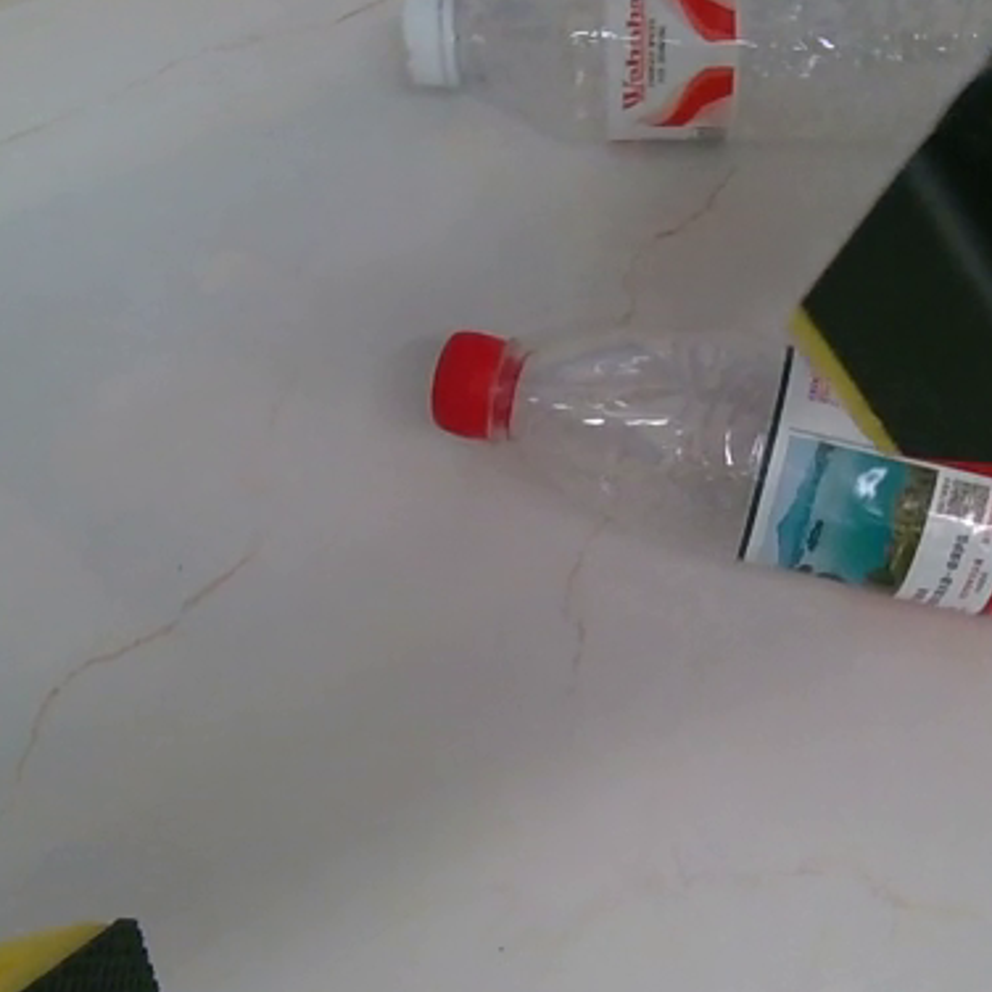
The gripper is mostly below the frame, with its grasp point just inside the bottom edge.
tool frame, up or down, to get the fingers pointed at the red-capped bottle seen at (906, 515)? down
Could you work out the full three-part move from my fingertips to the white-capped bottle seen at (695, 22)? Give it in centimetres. 1.4 centimetres to the right, 9.3 centimetres up, 33.1 centimetres forward
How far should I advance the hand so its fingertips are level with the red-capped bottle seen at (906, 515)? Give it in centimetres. 19.5 centimetres
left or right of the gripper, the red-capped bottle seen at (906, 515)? right
